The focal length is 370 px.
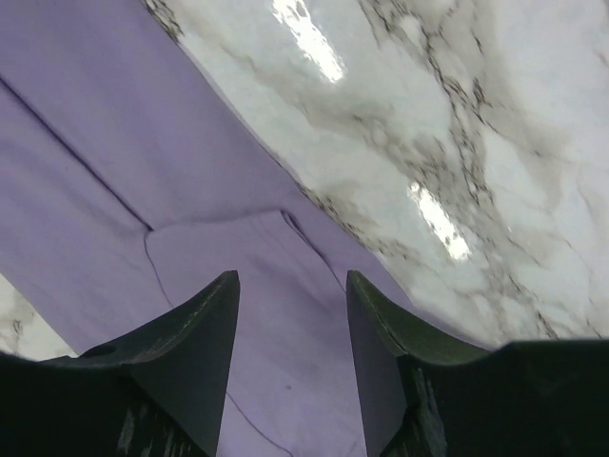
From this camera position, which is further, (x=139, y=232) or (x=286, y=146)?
(x=139, y=232)

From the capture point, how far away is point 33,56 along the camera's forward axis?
0.24 m

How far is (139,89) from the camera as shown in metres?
0.23

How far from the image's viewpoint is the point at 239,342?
276 millimetres

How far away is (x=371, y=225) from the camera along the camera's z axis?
0.783ft

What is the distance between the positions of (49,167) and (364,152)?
0.715 feet

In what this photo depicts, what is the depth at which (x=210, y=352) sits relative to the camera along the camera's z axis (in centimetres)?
10.3

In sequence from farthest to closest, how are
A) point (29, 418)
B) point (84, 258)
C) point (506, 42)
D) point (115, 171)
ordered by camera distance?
point (84, 258) → point (115, 171) → point (506, 42) → point (29, 418)

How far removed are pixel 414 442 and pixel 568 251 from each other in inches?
8.43

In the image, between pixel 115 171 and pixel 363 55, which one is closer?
pixel 363 55

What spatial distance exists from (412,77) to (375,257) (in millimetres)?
110

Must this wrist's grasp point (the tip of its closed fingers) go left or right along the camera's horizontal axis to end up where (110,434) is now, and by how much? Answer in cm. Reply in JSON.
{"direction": "left", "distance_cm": 2.5}

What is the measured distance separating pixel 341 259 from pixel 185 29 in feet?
0.56

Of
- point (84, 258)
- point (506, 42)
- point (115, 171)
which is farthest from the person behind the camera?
point (84, 258)

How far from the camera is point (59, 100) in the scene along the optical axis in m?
0.24

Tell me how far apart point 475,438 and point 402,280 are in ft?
0.68

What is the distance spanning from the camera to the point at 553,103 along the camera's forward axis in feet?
0.67

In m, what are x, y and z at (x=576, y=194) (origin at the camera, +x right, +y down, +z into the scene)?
(0.157, -0.021, 0.216)

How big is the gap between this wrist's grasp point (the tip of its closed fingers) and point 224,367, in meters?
0.04

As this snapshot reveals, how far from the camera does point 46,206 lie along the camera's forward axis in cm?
26.8

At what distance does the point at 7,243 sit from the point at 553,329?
1.303 feet

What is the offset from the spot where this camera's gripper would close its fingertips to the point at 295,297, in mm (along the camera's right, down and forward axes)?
(-2, 27, 110)

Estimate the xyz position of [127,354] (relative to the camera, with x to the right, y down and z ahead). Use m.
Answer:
(-0.035, 0.024, 0.072)

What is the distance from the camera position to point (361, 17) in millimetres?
207

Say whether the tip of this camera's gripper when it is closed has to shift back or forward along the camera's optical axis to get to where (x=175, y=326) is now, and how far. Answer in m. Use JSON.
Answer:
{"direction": "back", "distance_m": 0.058}

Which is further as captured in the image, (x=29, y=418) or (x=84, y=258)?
(x=84, y=258)

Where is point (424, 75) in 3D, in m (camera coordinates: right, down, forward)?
(0.067, -0.088, 0.210)
